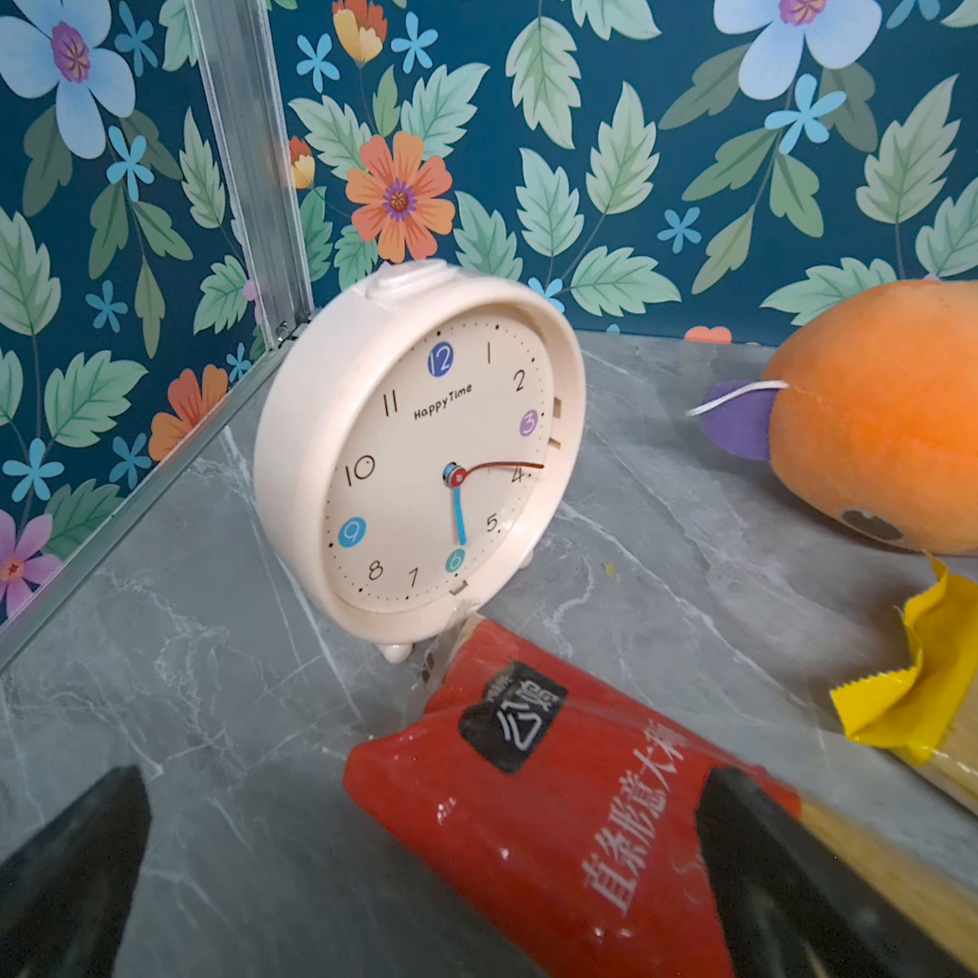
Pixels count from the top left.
### How far is the orange plush whale located at column 953, row 416 from my fingertips (inches)?
8.4

### Looking at this frame, how far are the fingertips from the cream clock located at column 423, row 412 (inches)?
4.3

### Looking at the gripper, is the red-ended pack located at column 541, row 785 off to its left or its right?
right

### What forward advance puts the fingertips level with the red-ended pack located at column 541, row 785 (inches)?
1.5

